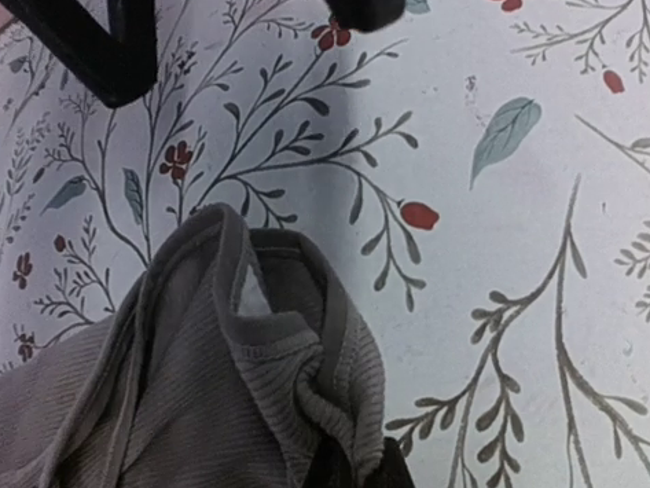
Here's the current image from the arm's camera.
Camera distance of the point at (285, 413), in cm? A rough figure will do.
Around 10 centimeters.
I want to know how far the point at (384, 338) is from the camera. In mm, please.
Estimated at 116 millimeters.
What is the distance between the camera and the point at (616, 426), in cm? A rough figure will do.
9 centimeters or so.
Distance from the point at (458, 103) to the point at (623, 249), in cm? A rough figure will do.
~6 centimeters
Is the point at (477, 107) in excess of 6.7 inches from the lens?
no
